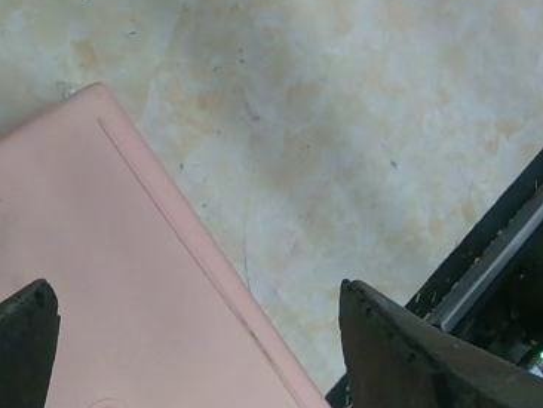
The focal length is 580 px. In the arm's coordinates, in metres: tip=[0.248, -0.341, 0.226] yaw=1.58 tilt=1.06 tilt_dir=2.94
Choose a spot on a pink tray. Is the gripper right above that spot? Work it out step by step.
Pink tray: at (85, 355)
Spot straight below the gripper: (108, 304)
Offset right in the image ~ -0.010 m
Offset up in the image ~ -0.023 m
Image right, in the arm's axes = (cos(yaw), sin(yaw)) = (cos(1.58), sin(1.58)) = (-0.009, 1.000)
Image up, in the arm's axes = (-sin(yaw), cos(yaw)) = (-1.000, -0.009)
Move = offset right * image right + offset up * image up = -0.010 * (-0.009, 1.000) + (-0.023) * (-1.000, -0.009) = (0.023, -0.010) m
Target = tip + move = (0.248, -0.341) + (0.023, -0.010) = (0.271, -0.351) m
Length of the move = sqrt(0.023**2 + (-0.010)**2) = 0.025 m
Lined up (within 0.02 m)? 0.025 >= 0.02, so no
